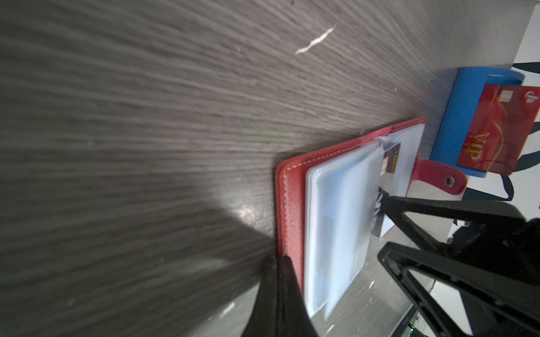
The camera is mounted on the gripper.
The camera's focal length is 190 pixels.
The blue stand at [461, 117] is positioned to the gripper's right.
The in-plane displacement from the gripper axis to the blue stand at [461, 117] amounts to 20.2 centimetres to the right and 3.9 centimetres up.
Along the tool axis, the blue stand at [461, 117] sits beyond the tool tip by 13.7 centimetres.
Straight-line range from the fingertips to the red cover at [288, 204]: 3.7 centimetres.
